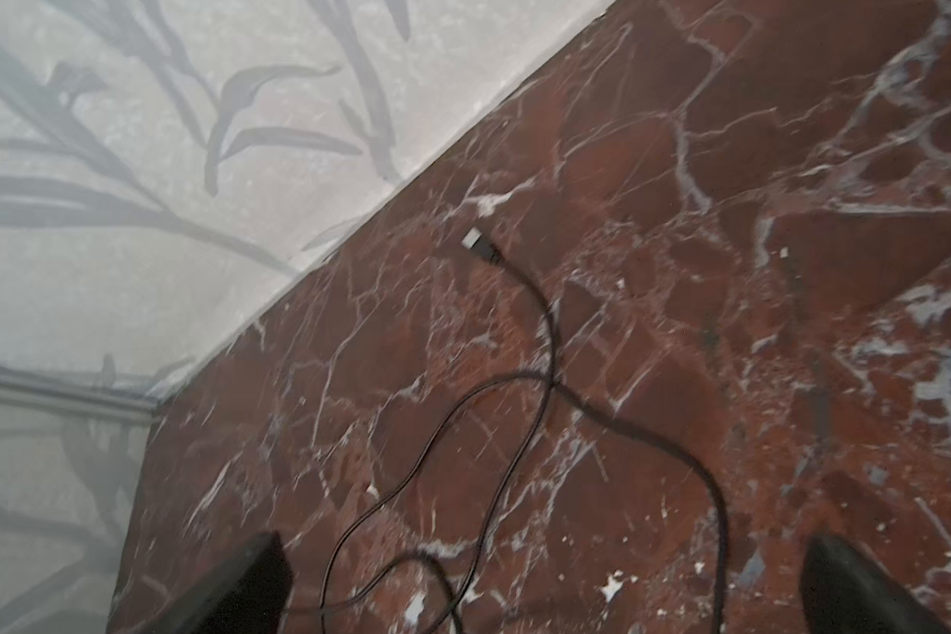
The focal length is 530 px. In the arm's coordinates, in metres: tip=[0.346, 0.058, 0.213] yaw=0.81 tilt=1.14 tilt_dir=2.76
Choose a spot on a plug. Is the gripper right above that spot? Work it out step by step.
Plug: pixel (475, 239)
Where the gripper would land: (819, 574)
Gap right in the image ≈ -0.213 m
Gap up in the image ≈ 0.243 m
Image right, in the arm's axes = (cos(yaw), sin(yaw)) = (cos(0.81), sin(0.81)) = (0.689, 0.724)
Image up, in the arm's axes = (-sin(yaw), cos(yaw)) = (-0.724, 0.689)
Move = gap right × image right + gap up × image up = -0.213 × (0.689, 0.724) + 0.243 × (-0.724, 0.689) = (-0.323, 0.013) m
Goal = tip + move = (0.346, 0.058) + (-0.323, 0.013) = (0.023, 0.071) m
Length of the move = √((-0.323)² + 0.013²) = 0.323 m
Lined up (within 0.02 m)? 0.323 ≥ 0.02, so no
